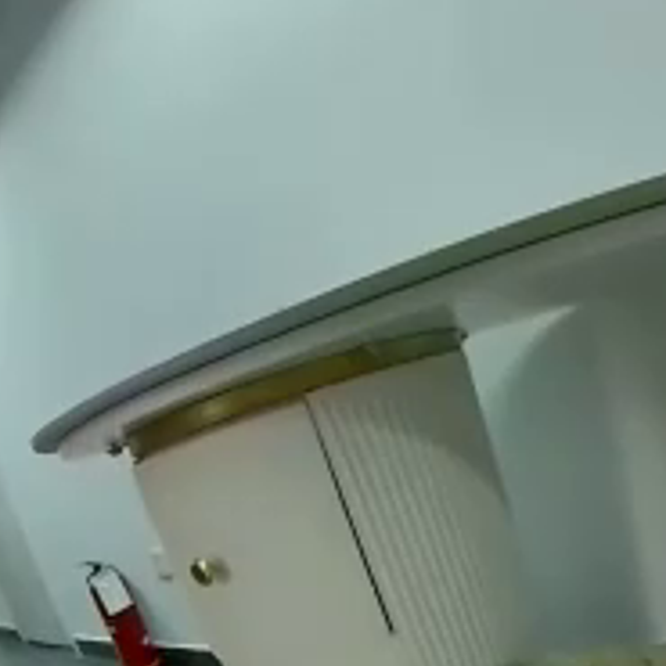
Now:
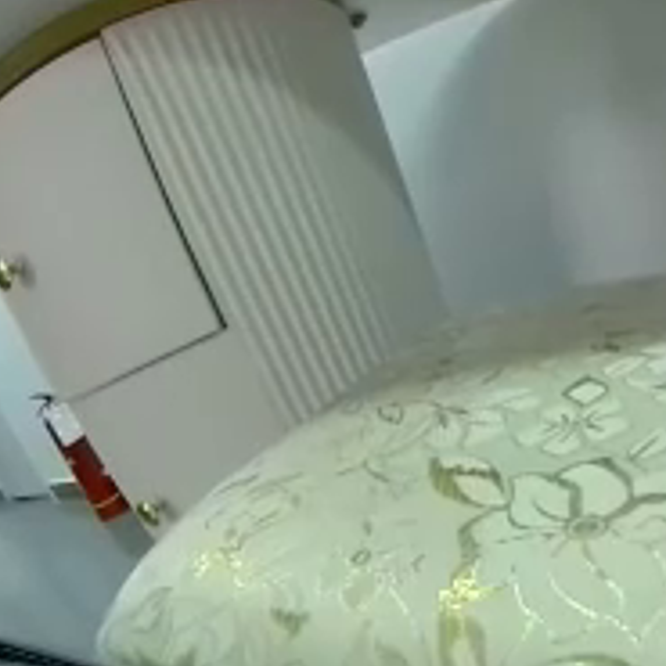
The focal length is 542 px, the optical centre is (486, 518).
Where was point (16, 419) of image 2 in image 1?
[51, 571]
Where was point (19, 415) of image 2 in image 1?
[58, 571]
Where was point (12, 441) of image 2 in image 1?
[38, 586]
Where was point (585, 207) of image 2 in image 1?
[629, 481]
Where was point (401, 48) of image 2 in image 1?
[468, 326]
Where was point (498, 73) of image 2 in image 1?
[556, 360]
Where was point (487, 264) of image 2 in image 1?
[539, 522]
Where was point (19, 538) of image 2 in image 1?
out of view
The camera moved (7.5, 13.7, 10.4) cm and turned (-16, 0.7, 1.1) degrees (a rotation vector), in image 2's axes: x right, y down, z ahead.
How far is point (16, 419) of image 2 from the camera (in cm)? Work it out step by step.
Match in image 1: (51, 571)
Lens distortion: too large to triangulate
Estimated depth ≈ 205.6 cm
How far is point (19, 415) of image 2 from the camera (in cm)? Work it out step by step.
Match in image 1: (58, 571)
Lens distortion: too large to triangulate
Estimated depth ≈ 201.3 cm
